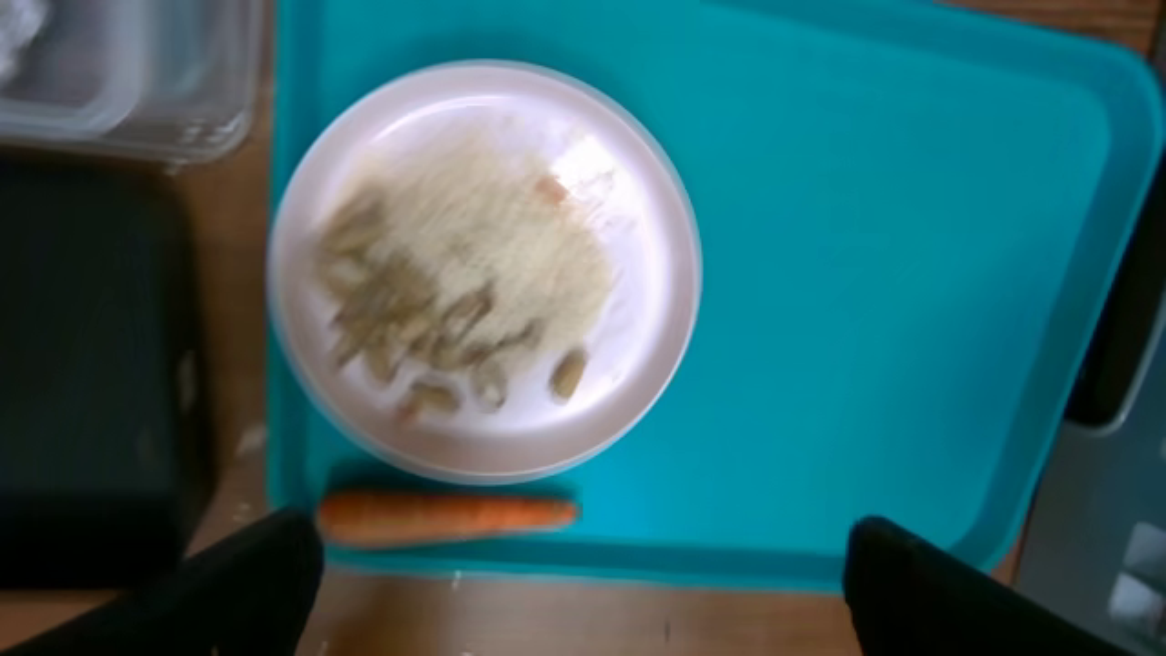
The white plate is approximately one hundred eighty-six millimetres in width.
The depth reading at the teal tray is two hundred eighty-nine millimetres.
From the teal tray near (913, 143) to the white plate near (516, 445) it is two hundred forty-six millimetres.
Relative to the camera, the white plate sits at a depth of two hundred ninety-five millimetres.
